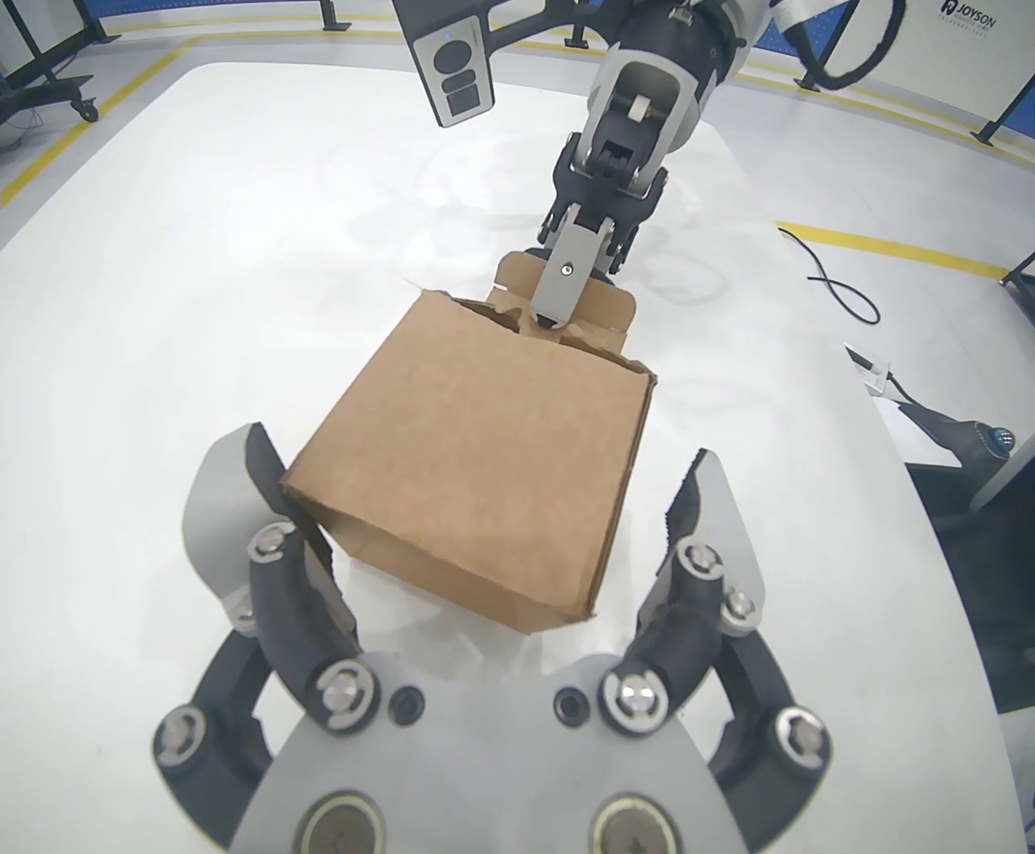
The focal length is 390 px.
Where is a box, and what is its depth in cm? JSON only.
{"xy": [472, 463], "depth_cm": 9.9}
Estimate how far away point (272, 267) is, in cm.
23.8
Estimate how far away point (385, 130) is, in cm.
33.2
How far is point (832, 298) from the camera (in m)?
1.20
